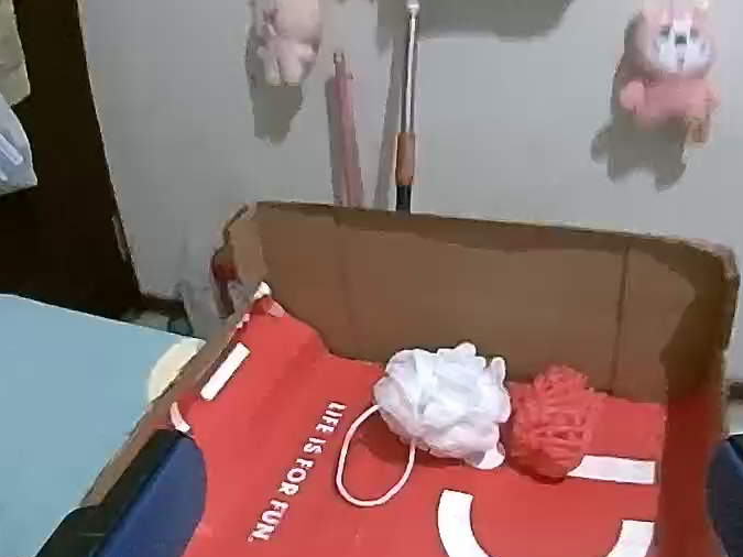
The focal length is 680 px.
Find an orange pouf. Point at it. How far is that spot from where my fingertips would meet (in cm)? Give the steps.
Where the fingertips would meet: pixel (456, 440), depth ≈ 12.9 cm
Orange pouf: pixel (552, 427), depth ≈ 41.2 cm
Ahead = object depth - fingertip depth = 41.2 - 12.9 = 28.3 cm
Right of the fingertips ≈ 6.2 cm
Down from the fingertips ≈ 7.3 cm
Total distance = sqrt(ahead^2 + right^2 + down^2) = sqrt(28.3^2 + 6.2^2 + 7.3^2) = 29.9 cm
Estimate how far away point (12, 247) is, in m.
1.359
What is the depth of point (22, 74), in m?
1.295
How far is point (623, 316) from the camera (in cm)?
45.5
